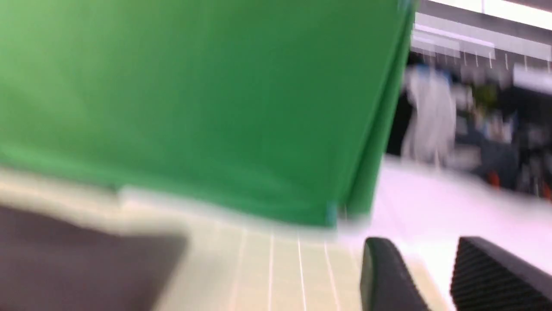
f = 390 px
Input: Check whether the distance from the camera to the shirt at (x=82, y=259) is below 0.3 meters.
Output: no
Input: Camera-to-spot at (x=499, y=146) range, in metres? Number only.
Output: 1.411
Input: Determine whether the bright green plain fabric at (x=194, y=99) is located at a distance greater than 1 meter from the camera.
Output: no
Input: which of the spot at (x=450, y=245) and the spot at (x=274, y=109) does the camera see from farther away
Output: spot at (x=450, y=245)
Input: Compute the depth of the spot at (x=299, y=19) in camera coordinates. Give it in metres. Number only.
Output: 0.637
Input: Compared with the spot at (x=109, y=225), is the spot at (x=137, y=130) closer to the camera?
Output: no
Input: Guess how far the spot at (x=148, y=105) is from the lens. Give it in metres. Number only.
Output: 0.691
